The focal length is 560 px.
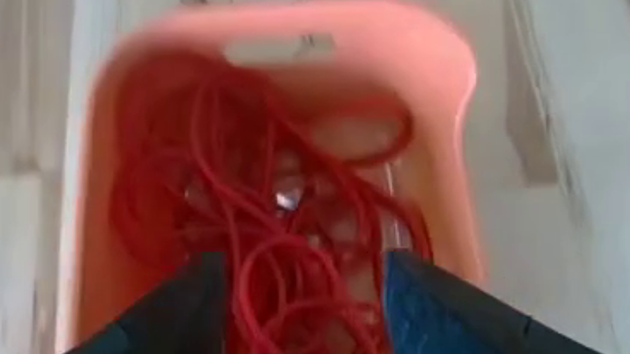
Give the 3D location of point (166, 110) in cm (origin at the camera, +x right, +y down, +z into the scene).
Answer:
(-4.4, -2.0, 16.0)

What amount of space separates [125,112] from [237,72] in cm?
3.6

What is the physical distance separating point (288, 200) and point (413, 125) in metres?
0.048

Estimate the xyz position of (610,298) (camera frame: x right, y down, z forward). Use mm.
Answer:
(94, 39, 186)

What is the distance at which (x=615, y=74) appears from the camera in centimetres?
21.5

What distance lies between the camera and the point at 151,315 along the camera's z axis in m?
0.073

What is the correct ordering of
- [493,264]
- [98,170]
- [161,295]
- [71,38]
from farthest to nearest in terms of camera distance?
[71,38]
[493,264]
[98,170]
[161,295]

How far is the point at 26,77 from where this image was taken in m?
0.210

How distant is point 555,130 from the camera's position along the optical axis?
20.6 cm

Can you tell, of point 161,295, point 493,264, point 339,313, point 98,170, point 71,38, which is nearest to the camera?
point 161,295

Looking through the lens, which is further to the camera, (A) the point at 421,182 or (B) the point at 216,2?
(B) the point at 216,2

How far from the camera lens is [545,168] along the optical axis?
0.660 ft

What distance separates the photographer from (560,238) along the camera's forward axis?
0.192 meters

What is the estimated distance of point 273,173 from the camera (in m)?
0.183

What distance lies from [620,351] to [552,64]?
10.3cm

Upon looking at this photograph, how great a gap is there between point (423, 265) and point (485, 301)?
0.017m

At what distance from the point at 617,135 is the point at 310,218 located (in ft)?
0.372

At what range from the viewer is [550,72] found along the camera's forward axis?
0.214 m

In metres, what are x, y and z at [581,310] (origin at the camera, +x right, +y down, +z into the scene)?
(0.084, 0.043, 0.184)

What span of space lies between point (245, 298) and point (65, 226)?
3.29 inches

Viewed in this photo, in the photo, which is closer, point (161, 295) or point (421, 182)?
point (161, 295)

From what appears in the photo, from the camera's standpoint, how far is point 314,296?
0.522 feet

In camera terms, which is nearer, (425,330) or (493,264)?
(425,330)
